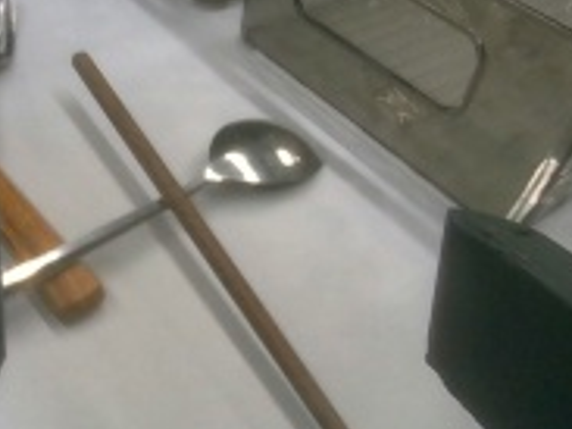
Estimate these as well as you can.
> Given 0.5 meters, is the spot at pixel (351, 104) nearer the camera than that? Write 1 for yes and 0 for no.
1
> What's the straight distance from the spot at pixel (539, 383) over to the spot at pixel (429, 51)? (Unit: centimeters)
17.4
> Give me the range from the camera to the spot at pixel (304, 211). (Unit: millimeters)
246
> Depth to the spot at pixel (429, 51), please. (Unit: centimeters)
24.1
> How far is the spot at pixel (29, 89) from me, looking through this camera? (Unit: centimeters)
26.6
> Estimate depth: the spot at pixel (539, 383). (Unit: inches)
3.3
